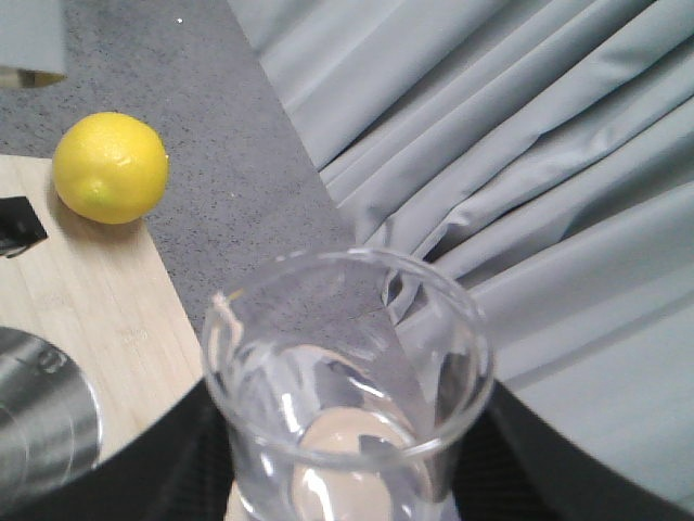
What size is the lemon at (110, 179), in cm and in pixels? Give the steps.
Real size: about 6.8 cm
Edges: (110, 112), (110, 223)
Size in pixels = 223 - 112 = 111 px
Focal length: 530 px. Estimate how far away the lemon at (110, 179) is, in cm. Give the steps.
Depth = focal length * real size / size in pixels = 530 * 6.8 / 111 = 32.5 cm
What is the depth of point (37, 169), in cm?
33.4
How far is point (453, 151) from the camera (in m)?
0.62
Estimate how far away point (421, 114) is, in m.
0.62
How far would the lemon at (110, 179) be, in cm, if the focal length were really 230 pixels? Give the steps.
Depth = focal length * real size / size in pixels = 230 * 6.8 / 111 = 14.1 cm
